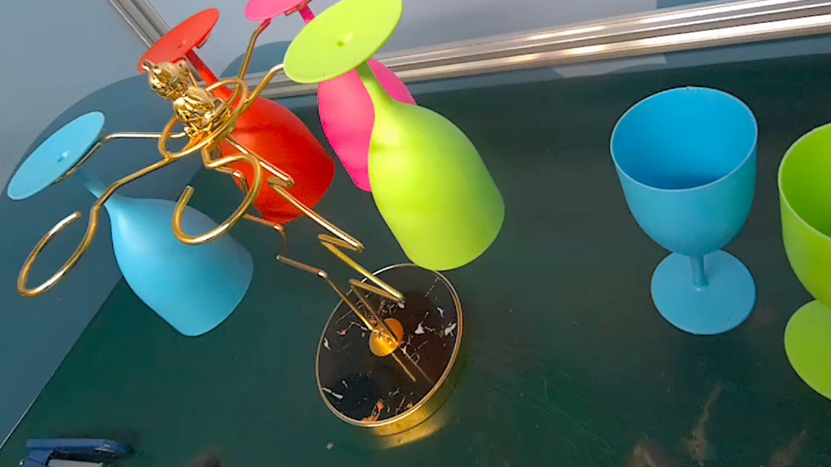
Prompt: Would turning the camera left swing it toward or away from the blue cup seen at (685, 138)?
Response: away from

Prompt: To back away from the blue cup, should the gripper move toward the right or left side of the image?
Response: left

